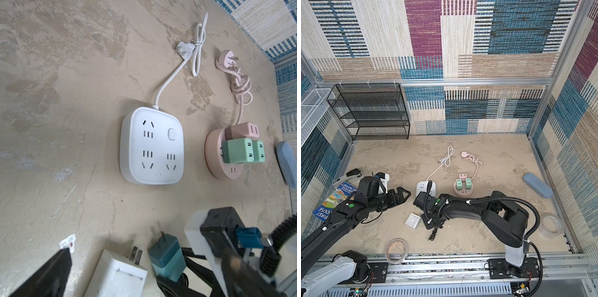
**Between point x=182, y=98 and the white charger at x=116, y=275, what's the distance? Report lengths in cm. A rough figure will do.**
28

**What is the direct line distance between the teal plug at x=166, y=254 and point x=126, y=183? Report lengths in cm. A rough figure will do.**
10

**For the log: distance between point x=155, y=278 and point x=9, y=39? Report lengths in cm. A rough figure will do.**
32

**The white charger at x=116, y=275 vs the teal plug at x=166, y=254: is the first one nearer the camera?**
Yes.

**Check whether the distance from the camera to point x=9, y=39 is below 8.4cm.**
No.

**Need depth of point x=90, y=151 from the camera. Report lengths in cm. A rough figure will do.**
21

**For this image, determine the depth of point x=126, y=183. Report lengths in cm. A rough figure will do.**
23

